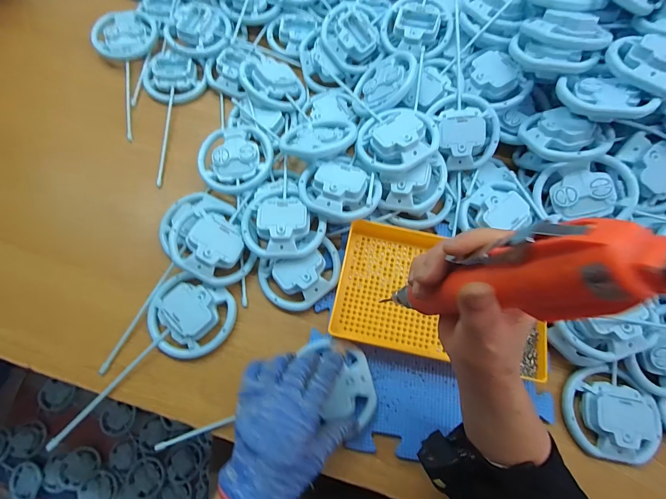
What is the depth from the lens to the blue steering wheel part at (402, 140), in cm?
42.3
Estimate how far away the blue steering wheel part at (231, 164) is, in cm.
45.8
